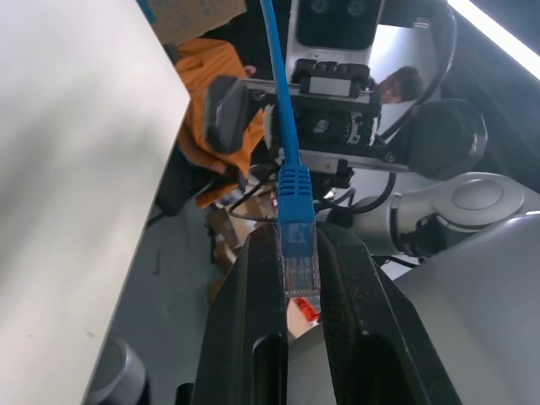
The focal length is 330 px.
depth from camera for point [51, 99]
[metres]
0.263 m.

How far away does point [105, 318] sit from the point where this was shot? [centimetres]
22.5 cm.

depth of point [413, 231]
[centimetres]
31.7 cm.

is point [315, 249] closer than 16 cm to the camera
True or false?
True.

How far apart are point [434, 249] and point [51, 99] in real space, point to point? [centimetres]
35.7 cm.

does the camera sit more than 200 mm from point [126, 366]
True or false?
True.

